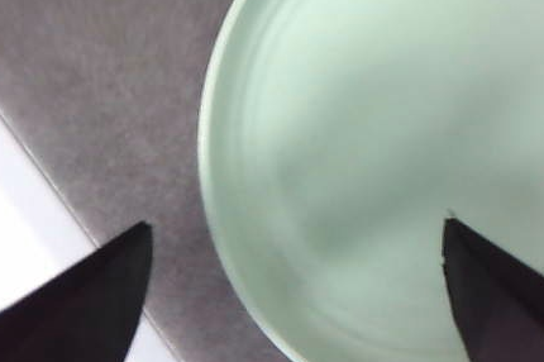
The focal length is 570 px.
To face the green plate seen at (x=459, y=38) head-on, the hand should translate 64 millimetres right and 14 millimetres up.
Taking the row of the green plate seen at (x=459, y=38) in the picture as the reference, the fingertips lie below it.
